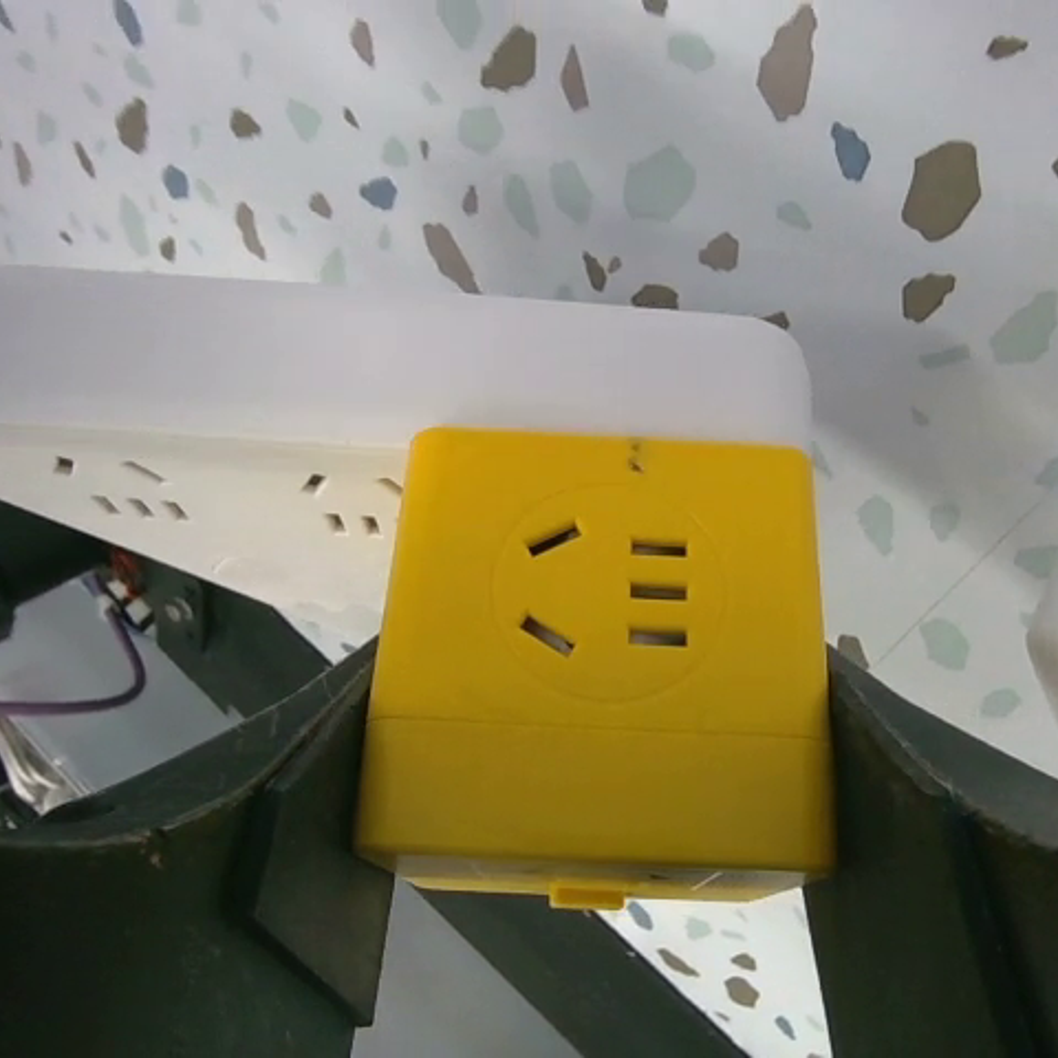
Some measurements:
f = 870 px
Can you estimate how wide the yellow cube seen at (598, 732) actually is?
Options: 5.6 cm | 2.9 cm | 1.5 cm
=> 5.6 cm
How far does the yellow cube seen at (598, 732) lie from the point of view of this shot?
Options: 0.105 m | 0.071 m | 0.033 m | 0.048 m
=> 0.105 m
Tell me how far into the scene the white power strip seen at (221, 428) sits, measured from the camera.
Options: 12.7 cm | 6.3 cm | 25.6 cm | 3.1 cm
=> 12.7 cm
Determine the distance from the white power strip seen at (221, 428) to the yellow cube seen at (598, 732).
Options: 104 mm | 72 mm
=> 72 mm
